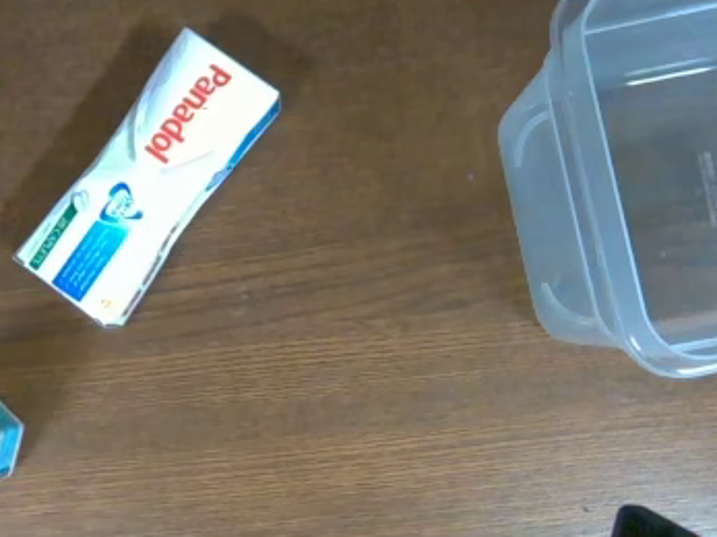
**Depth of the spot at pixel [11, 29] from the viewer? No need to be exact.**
around 30 centimetres

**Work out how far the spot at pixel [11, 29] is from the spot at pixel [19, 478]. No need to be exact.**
around 21 centimetres

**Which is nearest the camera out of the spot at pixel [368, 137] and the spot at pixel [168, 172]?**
the spot at pixel [168, 172]

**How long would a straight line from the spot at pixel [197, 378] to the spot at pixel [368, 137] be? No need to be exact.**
around 14 centimetres

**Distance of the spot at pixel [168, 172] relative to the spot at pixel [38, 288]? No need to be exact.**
around 8 centimetres

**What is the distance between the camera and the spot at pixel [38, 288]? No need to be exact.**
around 29 centimetres

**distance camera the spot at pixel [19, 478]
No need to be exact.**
around 28 centimetres

